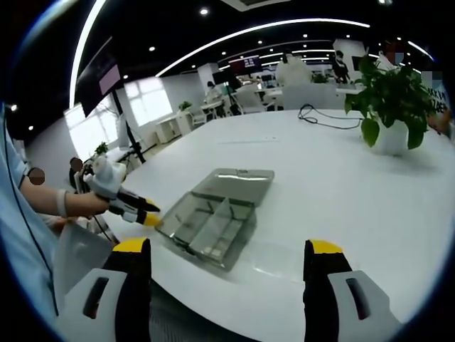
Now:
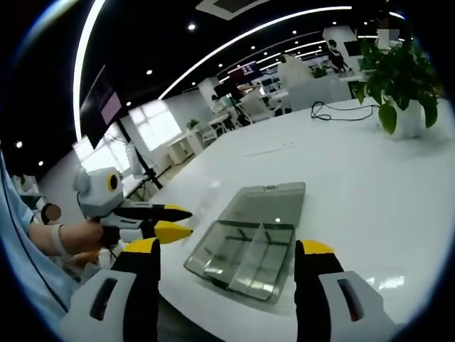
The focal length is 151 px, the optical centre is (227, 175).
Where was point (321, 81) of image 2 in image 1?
[317, 87]
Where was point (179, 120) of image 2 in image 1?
[172, 100]
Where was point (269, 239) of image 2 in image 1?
[232, 214]
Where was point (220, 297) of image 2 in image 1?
[181, 259]
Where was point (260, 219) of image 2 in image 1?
[227, 195]
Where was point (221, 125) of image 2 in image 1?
[212, 111]
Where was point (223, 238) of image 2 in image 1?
[193, 209]
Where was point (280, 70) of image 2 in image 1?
[279, 69]
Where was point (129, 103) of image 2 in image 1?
[126, 76]
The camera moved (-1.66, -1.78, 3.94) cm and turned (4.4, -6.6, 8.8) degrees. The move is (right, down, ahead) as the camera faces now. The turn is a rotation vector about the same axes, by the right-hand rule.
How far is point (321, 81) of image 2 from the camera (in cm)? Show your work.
Match in image 1: (317, 87)
Lens distortion: too large to triangulate
Depth ≈ 79.1 cm
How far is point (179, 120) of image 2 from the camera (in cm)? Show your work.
Match in image 1: (172, 100)
Lens distortion: too large to triangulate
Depth ≈ 530.3 cm
